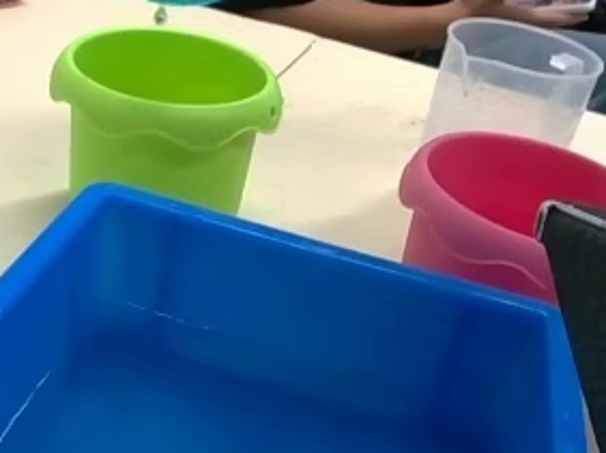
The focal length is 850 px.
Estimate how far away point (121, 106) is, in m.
0.375
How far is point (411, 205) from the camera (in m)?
0.380
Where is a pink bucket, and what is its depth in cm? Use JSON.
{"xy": [480, 168], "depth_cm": 42.3}
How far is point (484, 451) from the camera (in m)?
0.321
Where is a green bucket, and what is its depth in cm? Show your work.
Position in the image: (207, 110)
Edge pixels: (61, 102), (272, 129)
Size in the image = √((272 − 61)² + (129 − 102)²) = 213 px
Real size ≈ 10.1 cm
Distance from the camera = focal length × real size / size in the image = 850 × 10.1 / 213 = 40.3 cm
